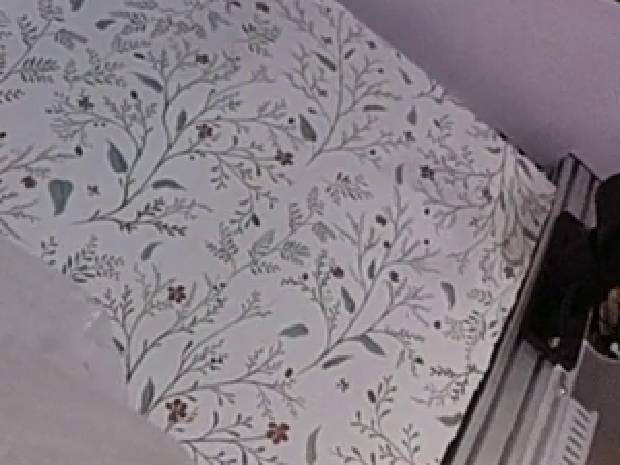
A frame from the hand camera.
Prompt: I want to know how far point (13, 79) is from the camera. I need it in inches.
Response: 20.9 in

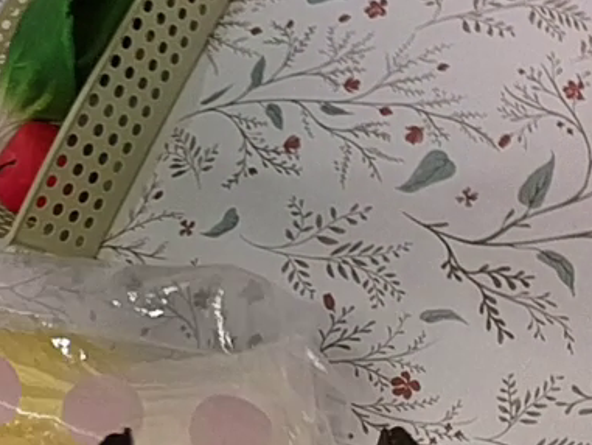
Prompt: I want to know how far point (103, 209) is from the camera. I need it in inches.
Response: 14.1 in

